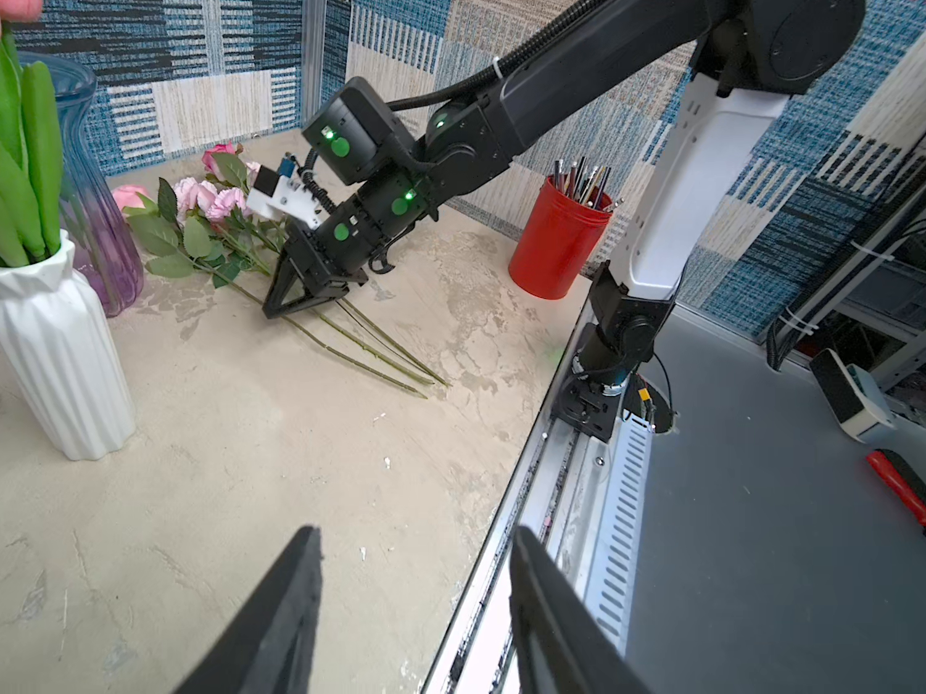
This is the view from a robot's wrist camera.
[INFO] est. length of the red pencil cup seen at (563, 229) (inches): 5.8
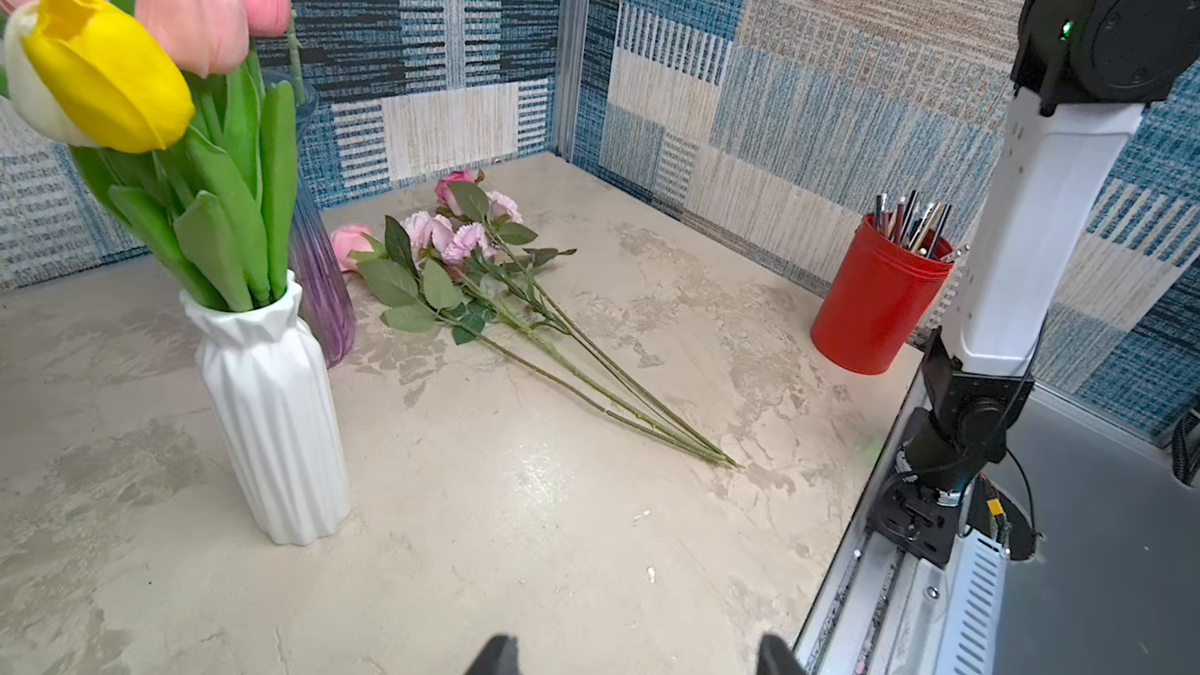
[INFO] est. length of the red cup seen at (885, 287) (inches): 5.9
